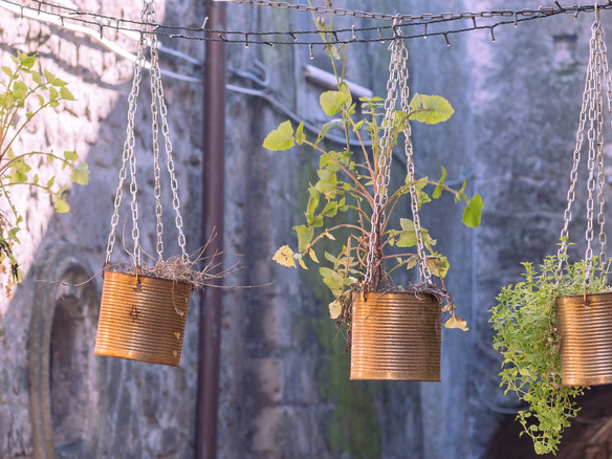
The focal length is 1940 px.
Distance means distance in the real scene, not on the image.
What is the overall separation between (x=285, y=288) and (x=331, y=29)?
4.40 meters

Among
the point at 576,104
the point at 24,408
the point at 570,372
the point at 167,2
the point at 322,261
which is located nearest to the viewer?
the point at 570,372

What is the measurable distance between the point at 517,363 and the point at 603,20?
7.20 meters

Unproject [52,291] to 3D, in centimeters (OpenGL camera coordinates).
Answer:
(-83, -20, -633)

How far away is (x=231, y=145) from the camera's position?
28.2 feet

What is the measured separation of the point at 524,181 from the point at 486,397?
5.12ft

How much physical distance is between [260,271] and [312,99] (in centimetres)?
149

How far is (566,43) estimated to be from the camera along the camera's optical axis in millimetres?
12308

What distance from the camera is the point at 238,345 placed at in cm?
864

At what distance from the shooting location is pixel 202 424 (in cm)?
802

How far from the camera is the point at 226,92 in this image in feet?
27.9

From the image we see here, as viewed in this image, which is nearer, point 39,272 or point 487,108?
point 39,272

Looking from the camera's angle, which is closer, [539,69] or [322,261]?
[322,261]

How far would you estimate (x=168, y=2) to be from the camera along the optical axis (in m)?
7.88

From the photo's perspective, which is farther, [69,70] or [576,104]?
[576,104]

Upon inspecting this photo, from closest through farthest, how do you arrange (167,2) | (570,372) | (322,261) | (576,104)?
(570,372), (167,2), (322,261), (576,104)

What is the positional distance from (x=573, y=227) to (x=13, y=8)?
6.41 metres

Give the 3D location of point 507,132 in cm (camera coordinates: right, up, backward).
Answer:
(131, 63, -1263)

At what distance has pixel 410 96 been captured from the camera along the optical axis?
41.1 feet

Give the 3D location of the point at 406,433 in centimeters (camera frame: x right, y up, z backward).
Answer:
(60, -123, -1169)

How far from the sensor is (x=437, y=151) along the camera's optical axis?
13.0m

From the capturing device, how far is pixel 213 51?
818 centimetres

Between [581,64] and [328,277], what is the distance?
25.9 feet
